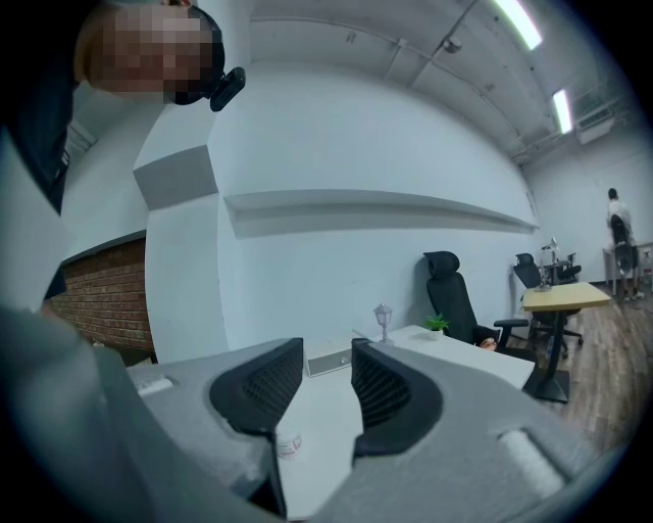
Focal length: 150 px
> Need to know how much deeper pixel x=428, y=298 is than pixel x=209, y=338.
0.431 metres.
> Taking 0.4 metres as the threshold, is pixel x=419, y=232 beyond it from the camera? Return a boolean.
True
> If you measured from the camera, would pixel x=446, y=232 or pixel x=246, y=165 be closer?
Closer: pixel x=246, y=165
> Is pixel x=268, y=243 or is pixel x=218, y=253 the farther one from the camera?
Pixel x=268, y=243, it's more distant.
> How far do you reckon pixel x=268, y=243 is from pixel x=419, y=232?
Roughly 0.949 metres.
